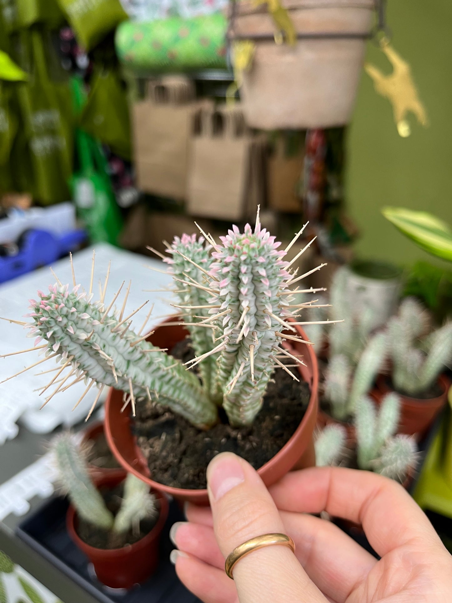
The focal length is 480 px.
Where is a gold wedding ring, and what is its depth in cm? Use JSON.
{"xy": [255, 546], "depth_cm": 12.9}
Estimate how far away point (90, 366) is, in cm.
12.2
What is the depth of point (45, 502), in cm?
18.9
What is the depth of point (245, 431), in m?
0.153
